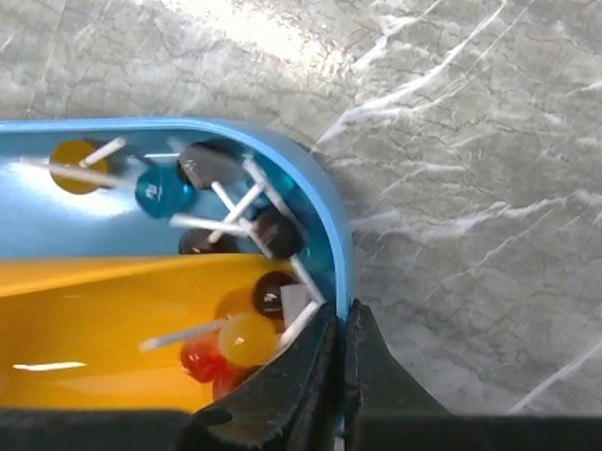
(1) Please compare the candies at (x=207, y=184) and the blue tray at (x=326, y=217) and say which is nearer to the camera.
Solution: the blue tray
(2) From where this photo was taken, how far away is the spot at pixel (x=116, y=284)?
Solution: approx. 6.9 inches
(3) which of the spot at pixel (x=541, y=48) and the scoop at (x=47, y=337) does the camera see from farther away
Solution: the scoop at (x=47, y=337)
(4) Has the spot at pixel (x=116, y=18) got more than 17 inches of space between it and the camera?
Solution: no
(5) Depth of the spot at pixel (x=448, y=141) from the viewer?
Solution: approx. 6.4 inches
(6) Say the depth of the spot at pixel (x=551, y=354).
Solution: approx. 6.5 inches
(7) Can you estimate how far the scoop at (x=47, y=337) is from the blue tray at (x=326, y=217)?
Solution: approx. 4.1 inches
